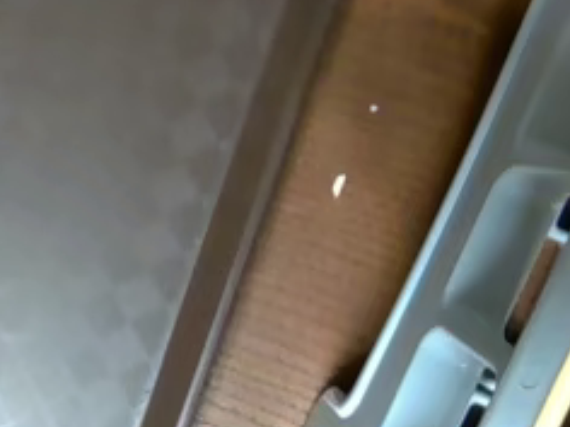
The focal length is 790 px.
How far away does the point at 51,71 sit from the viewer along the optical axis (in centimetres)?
23.3

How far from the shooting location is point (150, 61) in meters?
0.23

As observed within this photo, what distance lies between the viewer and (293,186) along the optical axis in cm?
24.2

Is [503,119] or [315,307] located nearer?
[503,119]

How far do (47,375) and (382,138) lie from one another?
0.13 metres

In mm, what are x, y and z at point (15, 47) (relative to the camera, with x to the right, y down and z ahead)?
(-82, -51, 231)

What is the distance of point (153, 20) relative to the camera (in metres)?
0.23

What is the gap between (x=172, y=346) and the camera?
24.0cm

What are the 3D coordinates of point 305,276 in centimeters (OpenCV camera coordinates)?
(0.5, 1.9, 24.3)

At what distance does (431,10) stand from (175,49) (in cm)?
7.6

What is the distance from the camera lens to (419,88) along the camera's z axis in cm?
24.3

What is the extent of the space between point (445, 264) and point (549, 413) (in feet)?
0.17

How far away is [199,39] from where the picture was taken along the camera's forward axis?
236 millimetres

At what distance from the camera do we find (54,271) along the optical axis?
9.30 inches

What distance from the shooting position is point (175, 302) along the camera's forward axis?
9.44 inches

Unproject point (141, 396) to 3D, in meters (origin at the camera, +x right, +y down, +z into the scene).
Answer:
(-0.045, 0.057, 0.240)

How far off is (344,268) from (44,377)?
0.10 metres

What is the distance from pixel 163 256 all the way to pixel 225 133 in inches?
1.65

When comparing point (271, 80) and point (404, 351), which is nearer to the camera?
point (404, 351)

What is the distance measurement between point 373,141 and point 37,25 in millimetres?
107

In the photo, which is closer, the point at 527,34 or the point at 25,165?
the point at 527,34
